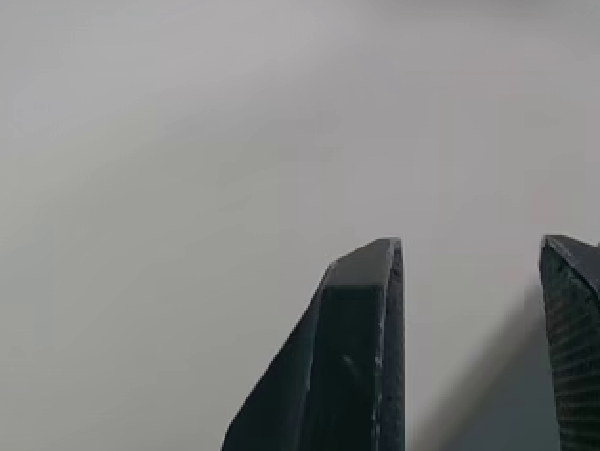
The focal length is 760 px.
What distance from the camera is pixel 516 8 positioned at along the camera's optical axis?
25.9 centimetres

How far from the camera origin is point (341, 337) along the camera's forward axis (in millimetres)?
74

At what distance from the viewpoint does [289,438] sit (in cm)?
6.6

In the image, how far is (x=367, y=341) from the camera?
0.072 meters

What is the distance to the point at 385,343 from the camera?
73mm

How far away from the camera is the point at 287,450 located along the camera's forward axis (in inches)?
2.57

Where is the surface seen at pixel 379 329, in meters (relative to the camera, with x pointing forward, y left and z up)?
(0.074, -0.008, -0.010)

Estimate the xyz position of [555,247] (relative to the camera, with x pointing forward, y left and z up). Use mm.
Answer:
(88, -31, -3)

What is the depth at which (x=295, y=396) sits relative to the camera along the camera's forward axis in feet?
0.229

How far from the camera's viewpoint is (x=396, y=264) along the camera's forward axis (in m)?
0.090

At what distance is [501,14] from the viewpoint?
0.257 m

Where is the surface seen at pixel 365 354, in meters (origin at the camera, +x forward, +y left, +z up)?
(0.071, -0.006, -0.012)
